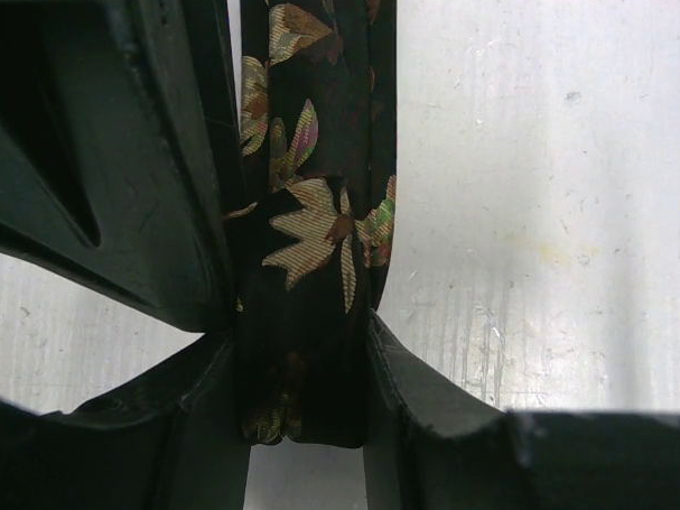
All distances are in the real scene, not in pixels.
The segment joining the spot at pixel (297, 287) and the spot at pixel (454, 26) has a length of 11.3 cm.
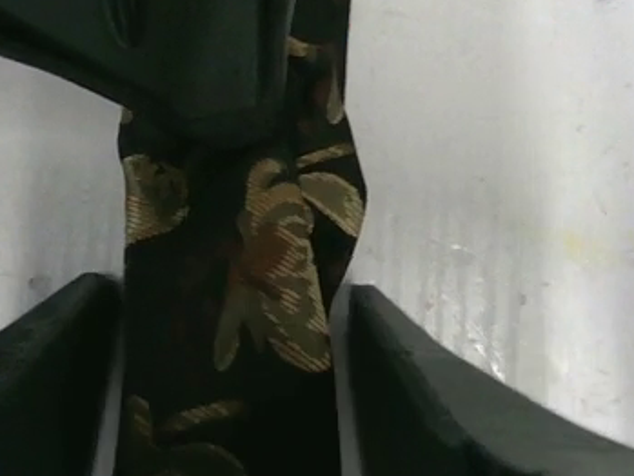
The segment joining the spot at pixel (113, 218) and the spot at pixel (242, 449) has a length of 5.3 cm.
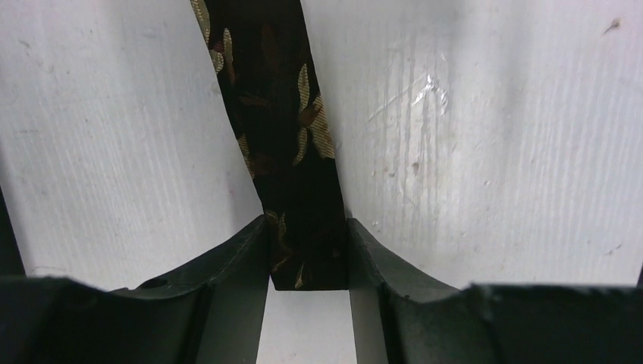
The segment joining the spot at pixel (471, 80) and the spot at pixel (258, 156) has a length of 9.2 cm.
